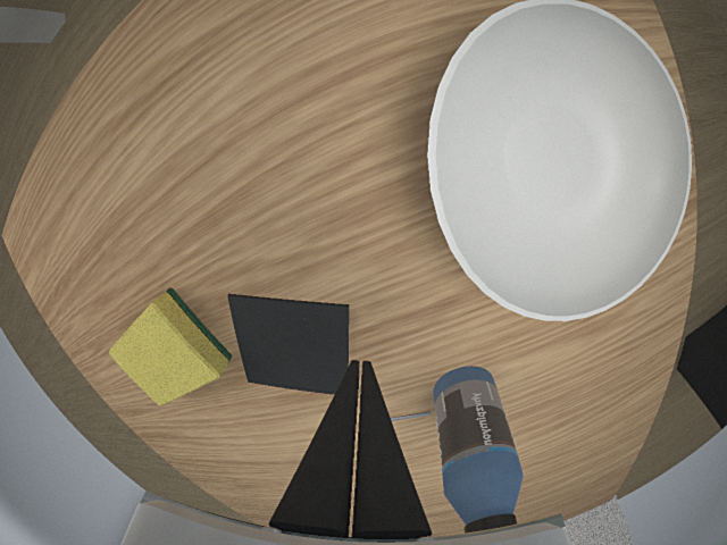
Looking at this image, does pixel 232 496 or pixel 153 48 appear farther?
pixel 232 496

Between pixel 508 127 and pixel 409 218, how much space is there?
0.075 meters

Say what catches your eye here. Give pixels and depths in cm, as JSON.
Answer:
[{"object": "tile", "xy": [292, 342], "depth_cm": 20.9}, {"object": "sponge", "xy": [169, 350], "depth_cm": 19.4}, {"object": "bottle", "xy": [476, 450], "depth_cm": 14.6}, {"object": "bowl", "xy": [558, 159], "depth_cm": 13.9}]

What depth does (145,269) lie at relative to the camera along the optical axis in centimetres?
19.7

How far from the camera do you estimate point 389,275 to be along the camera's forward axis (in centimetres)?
18.3

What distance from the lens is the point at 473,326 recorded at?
194 millimetres

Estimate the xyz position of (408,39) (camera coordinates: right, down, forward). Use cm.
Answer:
(2.3, -12.0, 12.4)

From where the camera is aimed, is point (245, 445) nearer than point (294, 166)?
No

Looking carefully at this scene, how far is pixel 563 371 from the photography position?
0.209 metres

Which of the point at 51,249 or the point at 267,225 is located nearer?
the point at 267,225

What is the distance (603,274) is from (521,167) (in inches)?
3.14

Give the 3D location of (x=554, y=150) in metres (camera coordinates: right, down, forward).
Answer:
(0.106, -0.068, 0.138)

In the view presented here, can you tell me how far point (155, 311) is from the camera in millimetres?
179

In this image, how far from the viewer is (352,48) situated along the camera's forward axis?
0.129 meters

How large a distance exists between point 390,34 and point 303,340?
7.74 inches

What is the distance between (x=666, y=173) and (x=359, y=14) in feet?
0.630

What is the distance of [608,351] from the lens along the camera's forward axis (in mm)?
198

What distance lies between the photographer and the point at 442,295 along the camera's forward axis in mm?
186
